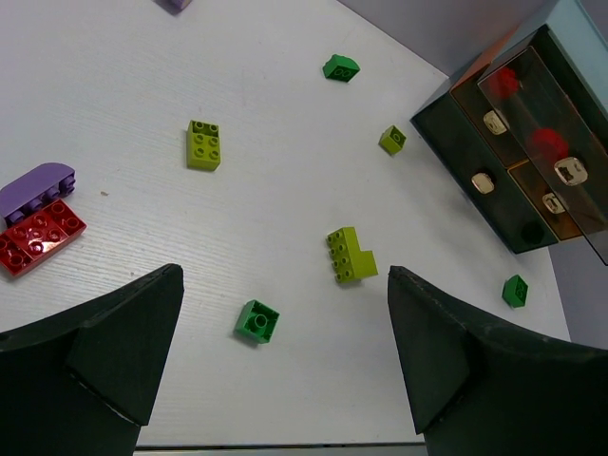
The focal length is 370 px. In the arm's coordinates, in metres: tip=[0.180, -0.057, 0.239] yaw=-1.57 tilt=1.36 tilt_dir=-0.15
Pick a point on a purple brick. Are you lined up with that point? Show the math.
Purple brick: pixel (36, 188)
Going straight down, the gripper lands at: (146, 341)
Gap right in the picture ≈ -0.109 m
Gap up in the picture ≈ 0.103 m
Picture right, in the arm's axes = (cos(yaw), sin(yaw)) = (cos(-1.57), sin(-1.57)) = (0.001, -1.000)
Picture up, in the arm's axes = (-sin(yaw), cos(yaw)) = (1.000, 0.001)
Move = gap right × picture right + gap up × picture up = -0.109 × (0.001, -1.000) + 0.103 × (1.000, 0.001) = (0.103, 0.109) m
Target = tip + move = (0.180, -0.057) + (0.103, 0.109) = (0.283, 0.052) m
Distance to move = √(0.103² + 0.109²) = 0.150 m
Lined up (within 0.02 m)? 0.150 ≥ 0.02, so no
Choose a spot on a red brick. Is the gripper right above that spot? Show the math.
Red brick: pixel (41, 233)
Going straight down, the gripper lands at: (146, 341)
Gap right in the picture ≈ -0.097 m
Gap up in the picture ≈ 0.073 m
Picture right, in the arm's axes = (cos(yaw), sin(yaw)) = (cos(-1.57), sin(-1.57)) = (0.001, -1.000)
Picture up, in the arm's axes = (-sin(yaw), cos(yaw)) = (1.000, 0.001)
Move = gap right × picture right + gap up × picture up = -0.097 × (0.001, -1.000) + 0.073 × (1.000, 0.001) = (0.073, 0.097) m
Target = tip + move = (0.180, -0.057) + (0.073, 0.097) = (0.253, 0.040) m
Distance to move = √(0.073² + 0.097²) = 0.121 m
Lined up (within 0.02 m)? 0.121 ≥ 0.02, so no
